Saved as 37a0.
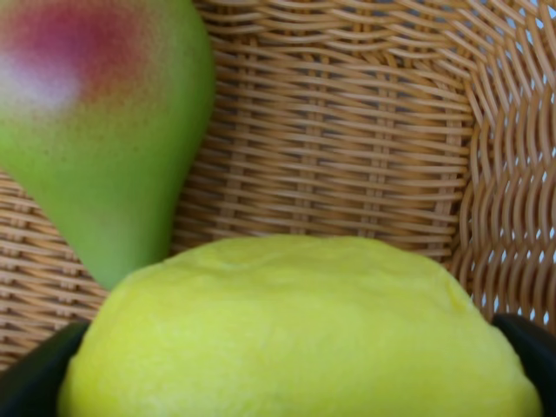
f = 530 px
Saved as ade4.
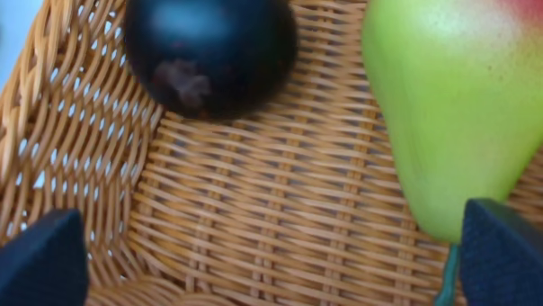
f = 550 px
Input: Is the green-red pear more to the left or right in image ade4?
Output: Right
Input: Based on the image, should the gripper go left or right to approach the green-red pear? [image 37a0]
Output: Left
